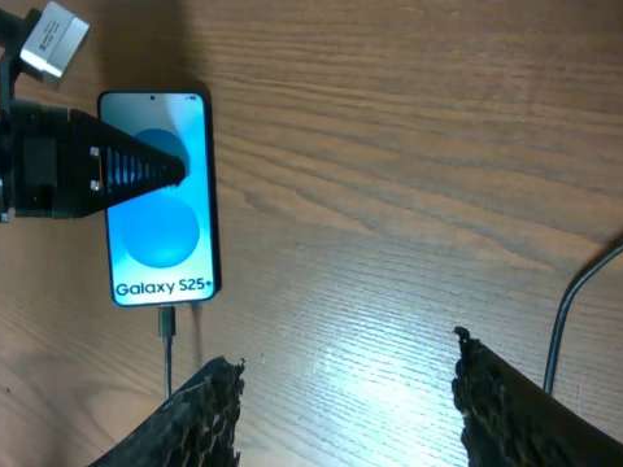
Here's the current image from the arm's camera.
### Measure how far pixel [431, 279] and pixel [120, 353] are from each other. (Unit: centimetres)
29.1 cm.

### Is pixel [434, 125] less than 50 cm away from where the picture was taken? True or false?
True.

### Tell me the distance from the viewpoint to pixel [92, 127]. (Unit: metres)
0.263 m.

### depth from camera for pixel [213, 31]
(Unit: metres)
0.315 m.

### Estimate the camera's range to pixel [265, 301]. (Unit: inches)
12.4 in.

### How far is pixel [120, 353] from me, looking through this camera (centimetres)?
39.0 cm.

